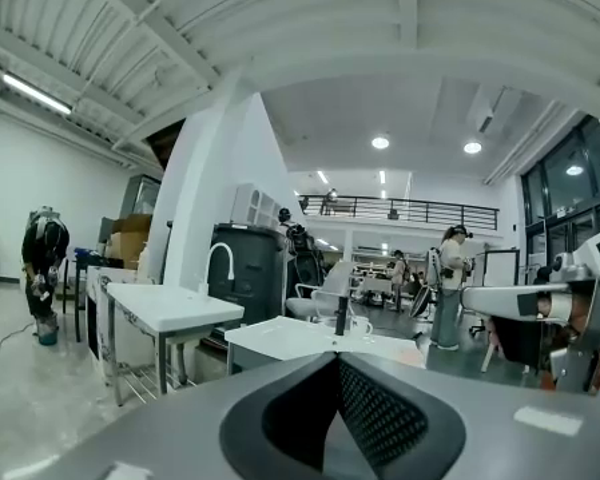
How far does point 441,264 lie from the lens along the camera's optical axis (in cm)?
189.0

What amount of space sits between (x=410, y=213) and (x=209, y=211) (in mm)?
6364

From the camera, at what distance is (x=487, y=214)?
16.313 ft

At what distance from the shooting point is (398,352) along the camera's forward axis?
630 millimetres

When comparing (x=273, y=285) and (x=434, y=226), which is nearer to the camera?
(x=273, y=285)

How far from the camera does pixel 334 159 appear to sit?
6.869 metres

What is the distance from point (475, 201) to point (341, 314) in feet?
24.136

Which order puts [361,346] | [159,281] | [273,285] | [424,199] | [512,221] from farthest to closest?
[424,199] > [512,221] > [159,281] > [273,285] > [361,346]

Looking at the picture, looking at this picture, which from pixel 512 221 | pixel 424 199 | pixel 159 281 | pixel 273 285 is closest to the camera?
pixel 273 285

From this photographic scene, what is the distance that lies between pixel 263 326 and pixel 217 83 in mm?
2209

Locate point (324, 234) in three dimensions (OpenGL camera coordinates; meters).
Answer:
(0.812, 0.190, -6.856)

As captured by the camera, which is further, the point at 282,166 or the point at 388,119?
the point at 388,119

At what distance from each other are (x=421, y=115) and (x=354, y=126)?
1985 millimetres

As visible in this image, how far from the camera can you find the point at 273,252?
160.6cm

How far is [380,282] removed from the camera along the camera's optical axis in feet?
14.490

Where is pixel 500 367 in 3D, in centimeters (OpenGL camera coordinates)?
(184.9, -118.6, -111.1)

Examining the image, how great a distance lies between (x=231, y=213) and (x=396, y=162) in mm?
5627

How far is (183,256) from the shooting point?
4.414 feet

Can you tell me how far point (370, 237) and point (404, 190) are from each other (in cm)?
240.3

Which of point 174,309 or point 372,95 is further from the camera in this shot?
point 372,95

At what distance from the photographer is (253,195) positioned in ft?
9.824

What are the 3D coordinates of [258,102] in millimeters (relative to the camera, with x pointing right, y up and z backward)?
(-734, 2257, -3049)

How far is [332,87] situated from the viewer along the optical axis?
454.6cm
